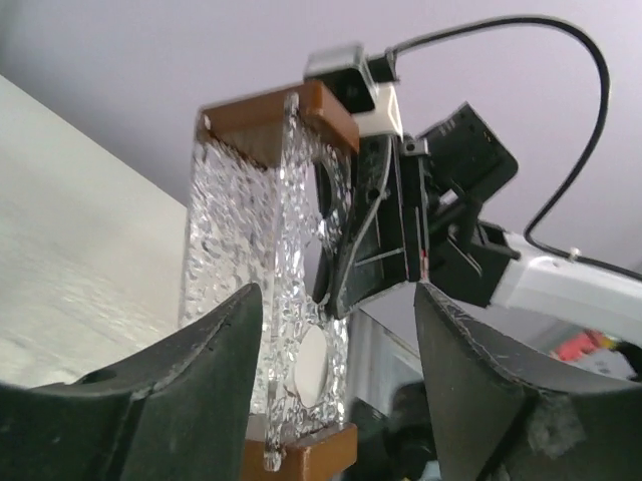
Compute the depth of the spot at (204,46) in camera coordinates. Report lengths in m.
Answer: 0.639 meters.
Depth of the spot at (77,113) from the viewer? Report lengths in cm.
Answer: 70.6 centimeters.
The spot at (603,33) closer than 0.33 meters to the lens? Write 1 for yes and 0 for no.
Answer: 0
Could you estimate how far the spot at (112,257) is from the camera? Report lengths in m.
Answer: 0.537 meters.
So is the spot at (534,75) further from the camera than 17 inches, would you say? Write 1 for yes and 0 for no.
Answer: 1
